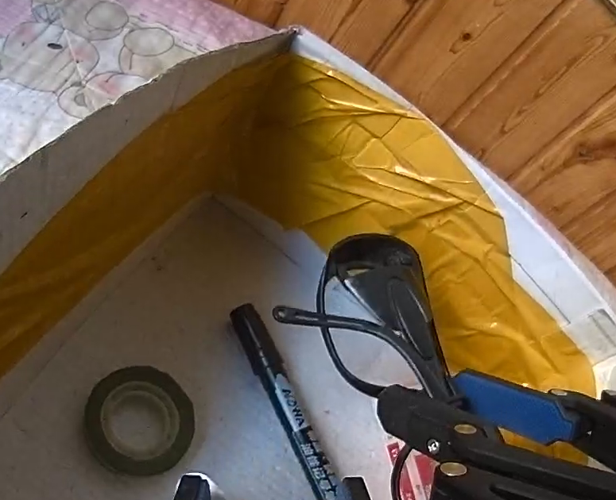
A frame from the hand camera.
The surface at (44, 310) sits 6.2 in from the camera.
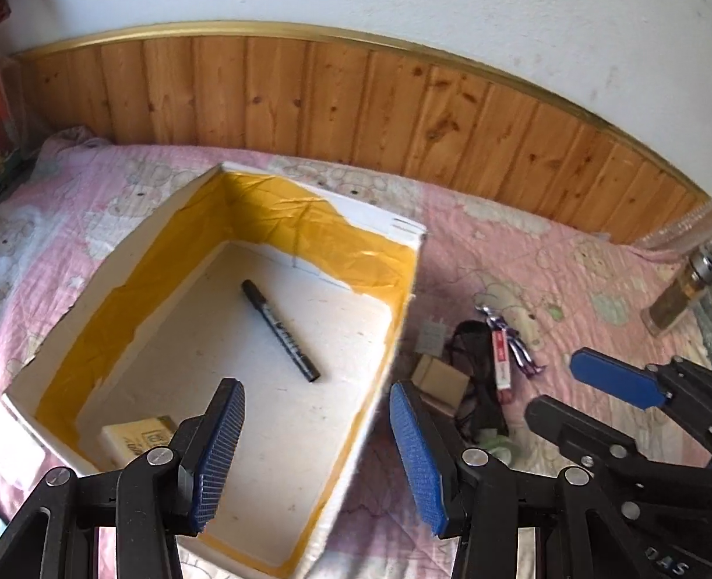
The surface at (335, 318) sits 14.9 in from the camera.
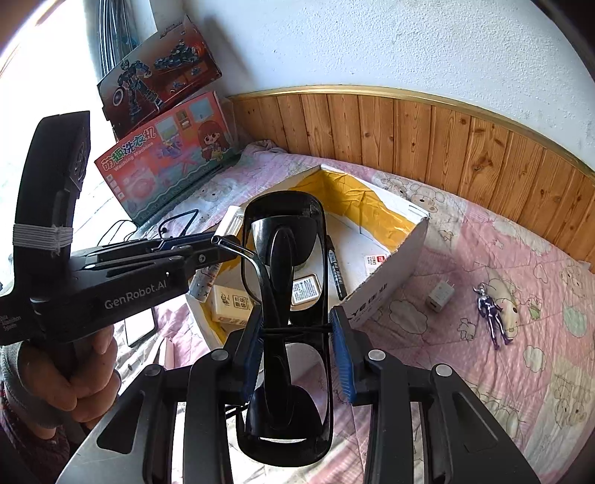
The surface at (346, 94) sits 17.7 in from the camera.
